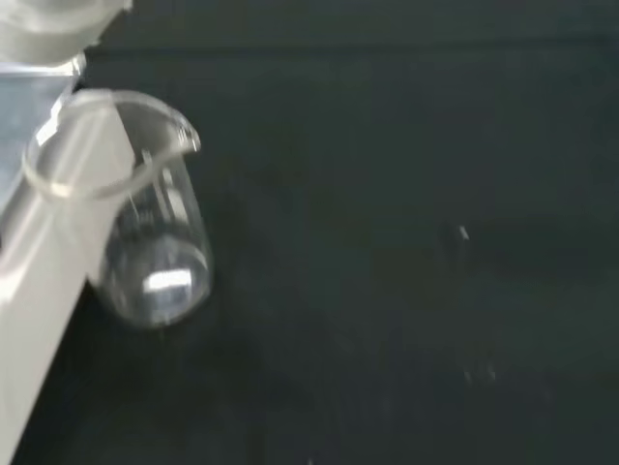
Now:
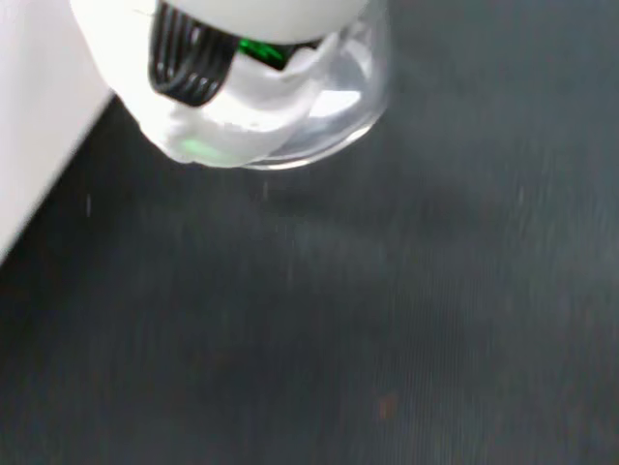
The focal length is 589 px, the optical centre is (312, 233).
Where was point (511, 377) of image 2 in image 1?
[274, 416]
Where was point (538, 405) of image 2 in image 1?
[284, 427]
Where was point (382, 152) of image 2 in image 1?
[220, 302]
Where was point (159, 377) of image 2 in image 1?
[110, 445]
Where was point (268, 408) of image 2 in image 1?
[162, 451]
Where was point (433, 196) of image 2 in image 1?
[245, 325]
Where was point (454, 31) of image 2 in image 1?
[263, 215]
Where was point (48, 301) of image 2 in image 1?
[53, 416]
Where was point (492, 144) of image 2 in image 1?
[278, 288]
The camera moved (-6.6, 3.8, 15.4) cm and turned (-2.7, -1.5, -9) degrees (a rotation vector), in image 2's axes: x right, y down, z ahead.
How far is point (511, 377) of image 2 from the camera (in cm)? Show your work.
In image 1: (274, 416)
Lens distortion: small
With the camera's turn undone = (274, 416) rotated by (2.7, 1.5, 9) degrees = (264, 379)
Shift in x = 264 - 511 = -247 px
Pixels from centre = 264 - 312 = -48 px
Depth = (focal length * move right - pixels from centre * move ahead) / shift = (589 * (-6.6) - (-48) * 15.4) / (-247) = (-3887.4 - (-739.2)) / (-247) = -3148.2 / (-247) = 12.7 cm
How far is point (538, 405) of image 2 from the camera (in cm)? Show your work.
In image 1: (284, 427)
Lens distortion: small
With the camera's turn undone = (284, 427) rotated by (2.7, 1.5, 9) degrees = (272, 391)
Shift in x = 272 - 538 = -266 px
Pixels from centre = 272 - 312 = -40 px
Depth = (focal length * move right - pixels from centre * move ahead) / shift = (589 * (-6.6) - (-40) * 15.4) / (-266) = (-3887.4 - (-616)) / (-266) = -3271.4 / (-266) = 12.3 cm
